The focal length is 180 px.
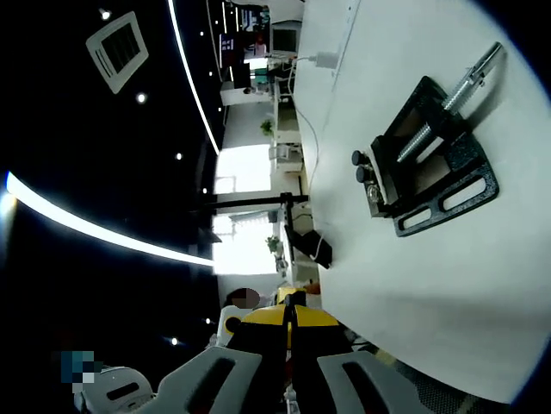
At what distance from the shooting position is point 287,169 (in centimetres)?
444.0

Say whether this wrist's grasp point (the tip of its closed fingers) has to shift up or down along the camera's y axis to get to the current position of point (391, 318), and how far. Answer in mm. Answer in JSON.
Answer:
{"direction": "down", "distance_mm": 88}

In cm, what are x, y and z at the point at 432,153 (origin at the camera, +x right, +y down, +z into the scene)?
(12.9, -5.7, 11.4)

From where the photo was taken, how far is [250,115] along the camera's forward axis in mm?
4785

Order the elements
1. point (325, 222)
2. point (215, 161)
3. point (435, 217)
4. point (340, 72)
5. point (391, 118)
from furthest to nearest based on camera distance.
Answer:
1. point (215, 161)
2. point (325, 222)
3. point (340, 72)
4. point (391, 118)
5. point (435, 217)

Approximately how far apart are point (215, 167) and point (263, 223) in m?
1.995

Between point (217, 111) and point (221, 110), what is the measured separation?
32.1 cm

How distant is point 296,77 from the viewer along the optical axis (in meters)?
0.791

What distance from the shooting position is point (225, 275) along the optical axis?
161.43 inches

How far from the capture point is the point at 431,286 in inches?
5.58

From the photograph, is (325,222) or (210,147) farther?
(210,147)

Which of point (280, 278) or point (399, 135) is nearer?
point (399, 135)

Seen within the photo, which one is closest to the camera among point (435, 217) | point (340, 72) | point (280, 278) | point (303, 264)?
point (435, 217)

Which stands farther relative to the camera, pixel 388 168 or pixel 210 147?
pixel 210 147

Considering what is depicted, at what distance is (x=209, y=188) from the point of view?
4.276 m

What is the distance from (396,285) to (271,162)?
15.189 ft

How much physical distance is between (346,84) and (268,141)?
4.760 meters

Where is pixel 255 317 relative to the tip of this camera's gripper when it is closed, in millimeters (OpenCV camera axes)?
(-20, -10, -41)

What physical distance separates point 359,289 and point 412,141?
0.297m

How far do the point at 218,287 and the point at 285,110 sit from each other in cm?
436.8

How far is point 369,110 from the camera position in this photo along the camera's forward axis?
0.239 m

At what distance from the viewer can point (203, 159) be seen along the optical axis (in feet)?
12.573

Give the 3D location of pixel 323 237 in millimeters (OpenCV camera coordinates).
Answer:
(126, 63, 598)

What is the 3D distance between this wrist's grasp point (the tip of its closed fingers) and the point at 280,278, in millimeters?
4175

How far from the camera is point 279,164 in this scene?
4230mm

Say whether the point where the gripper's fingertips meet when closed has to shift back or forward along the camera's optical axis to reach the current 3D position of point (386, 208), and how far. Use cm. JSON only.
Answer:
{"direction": "forward", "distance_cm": 6.2}

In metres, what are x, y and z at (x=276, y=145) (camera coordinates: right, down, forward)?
(-0.197, -1.664, 3.926)
